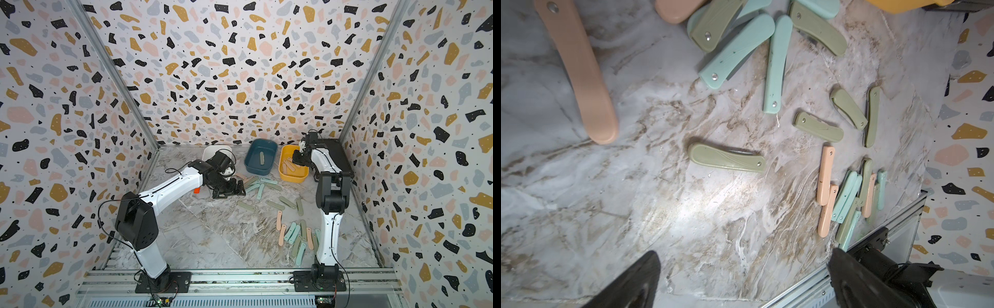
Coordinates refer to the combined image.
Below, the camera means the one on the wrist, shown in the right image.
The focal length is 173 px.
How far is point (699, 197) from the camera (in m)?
0.208
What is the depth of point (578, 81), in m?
0.130
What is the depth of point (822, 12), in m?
0.204
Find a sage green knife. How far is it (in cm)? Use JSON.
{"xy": [727, 158], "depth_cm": 19.9}
